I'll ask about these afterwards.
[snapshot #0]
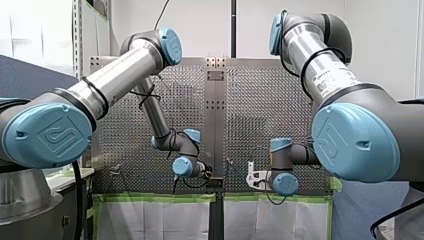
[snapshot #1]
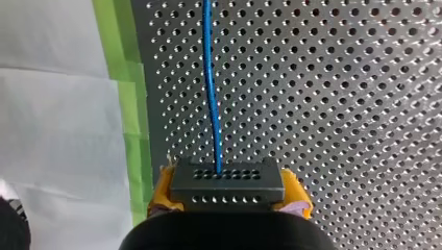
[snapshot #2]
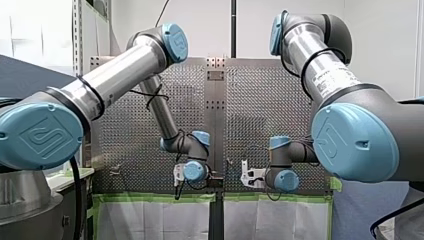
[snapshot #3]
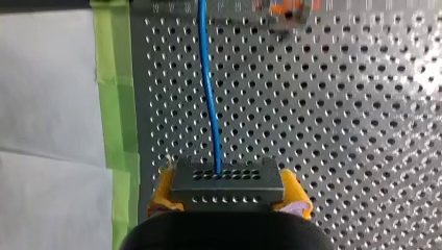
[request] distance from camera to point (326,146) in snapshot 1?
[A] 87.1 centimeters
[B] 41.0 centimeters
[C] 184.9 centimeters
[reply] [B]
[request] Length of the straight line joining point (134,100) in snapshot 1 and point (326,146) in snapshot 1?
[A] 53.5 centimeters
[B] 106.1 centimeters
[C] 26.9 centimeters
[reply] [C]
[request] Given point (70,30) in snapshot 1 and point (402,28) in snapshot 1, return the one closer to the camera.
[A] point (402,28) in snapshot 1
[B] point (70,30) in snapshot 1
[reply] [A]
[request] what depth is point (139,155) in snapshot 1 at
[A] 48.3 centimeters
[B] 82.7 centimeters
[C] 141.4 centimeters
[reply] [A]
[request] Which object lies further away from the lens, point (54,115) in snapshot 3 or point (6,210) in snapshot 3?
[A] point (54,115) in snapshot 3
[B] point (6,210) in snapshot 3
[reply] [B]
